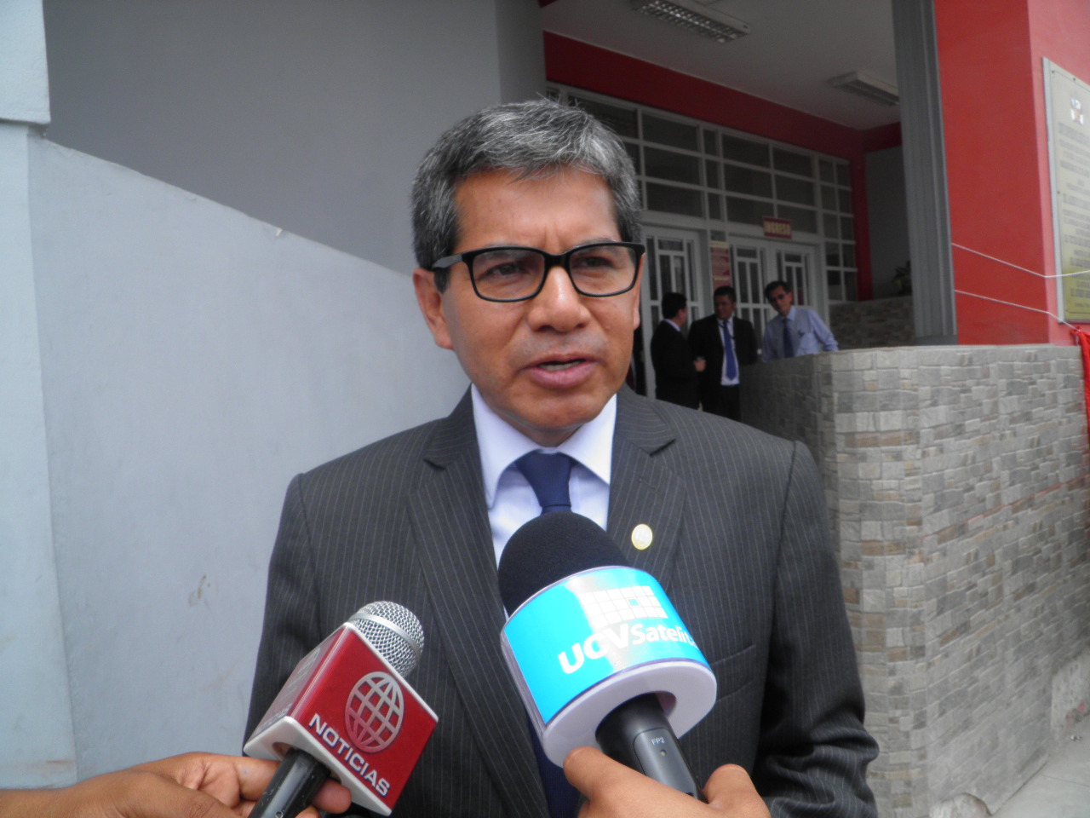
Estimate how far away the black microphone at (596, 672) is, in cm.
51.3
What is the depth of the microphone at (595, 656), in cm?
51.3
